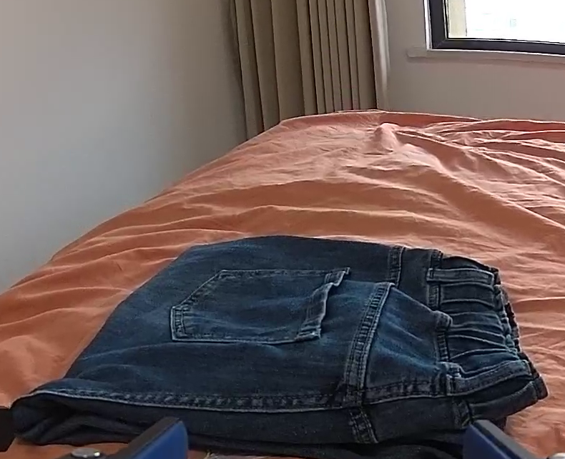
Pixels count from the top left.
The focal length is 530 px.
Operator: What is the distance between the surface at x=318, y=291 and the surface at x=397, y=121, measured point to point? Give it in centimeters.
Robot: approx. 87.8 centimeters
Operator: need distance the surface at x=548, y=9 to the surface at x=41, y=239
Give it in centimeters.
Robot: approx. 179.0 centimeters
Operator: From the camera's point of view, is the surface at x=456, y=47 more than 78 centimeters away?
Robot: yep
Operator: What's the depth of the surface at x=41, y=239 in this frame? Give it in centimeters.
Robot: approx. 119.4 centimeters
